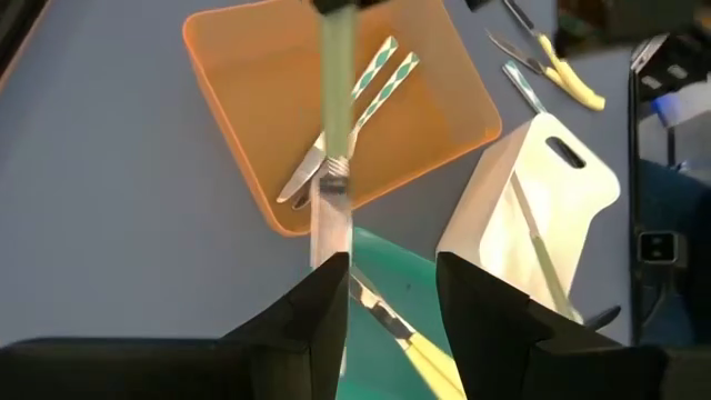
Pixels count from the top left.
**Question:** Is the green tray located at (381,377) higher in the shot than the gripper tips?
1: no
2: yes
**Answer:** 1

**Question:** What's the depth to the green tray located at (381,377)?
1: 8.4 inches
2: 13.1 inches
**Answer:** 2

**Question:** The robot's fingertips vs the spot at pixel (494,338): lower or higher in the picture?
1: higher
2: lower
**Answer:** 1

